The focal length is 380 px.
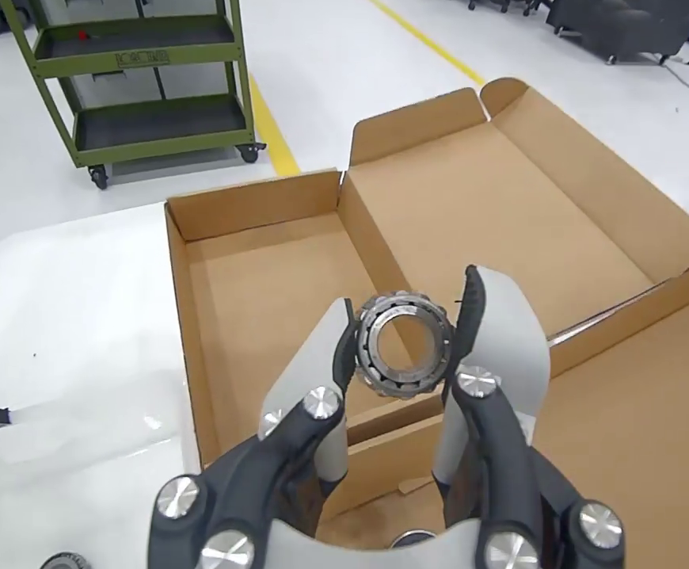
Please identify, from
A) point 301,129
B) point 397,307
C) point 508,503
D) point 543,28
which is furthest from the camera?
point 543,28

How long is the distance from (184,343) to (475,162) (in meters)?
0.366

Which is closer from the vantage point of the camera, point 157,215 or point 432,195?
point 432,195

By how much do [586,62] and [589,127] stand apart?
107.8 centimetres

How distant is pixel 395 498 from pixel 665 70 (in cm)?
389.5

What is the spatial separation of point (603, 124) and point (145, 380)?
2.541m

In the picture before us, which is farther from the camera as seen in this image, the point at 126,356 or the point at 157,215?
the point at 157,215

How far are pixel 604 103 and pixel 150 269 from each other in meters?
2.752

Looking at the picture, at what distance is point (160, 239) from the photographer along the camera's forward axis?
0.506m

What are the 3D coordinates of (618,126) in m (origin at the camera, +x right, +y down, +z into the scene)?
(1.575, -0.928, 2.018)

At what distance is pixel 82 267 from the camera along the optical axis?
1.566 feet

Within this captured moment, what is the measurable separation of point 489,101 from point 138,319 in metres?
0.487

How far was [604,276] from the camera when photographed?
0.327 m

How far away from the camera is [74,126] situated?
149.5cm

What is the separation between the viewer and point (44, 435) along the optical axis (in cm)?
28.8

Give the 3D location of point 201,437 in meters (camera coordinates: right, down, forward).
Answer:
(-0.104, 0.110, 0.280)

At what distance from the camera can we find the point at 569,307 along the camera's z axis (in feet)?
1.046

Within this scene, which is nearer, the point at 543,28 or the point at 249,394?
the point at 249,394

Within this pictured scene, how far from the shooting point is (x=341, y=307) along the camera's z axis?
0.124m

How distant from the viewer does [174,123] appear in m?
1.559

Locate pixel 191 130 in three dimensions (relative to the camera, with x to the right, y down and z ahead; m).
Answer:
(-0.593, -0.592, 1.530)

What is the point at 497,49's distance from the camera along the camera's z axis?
8.595 feet

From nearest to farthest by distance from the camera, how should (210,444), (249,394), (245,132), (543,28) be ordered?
(210,444) → (249,394) → (245,132) → (543,28)
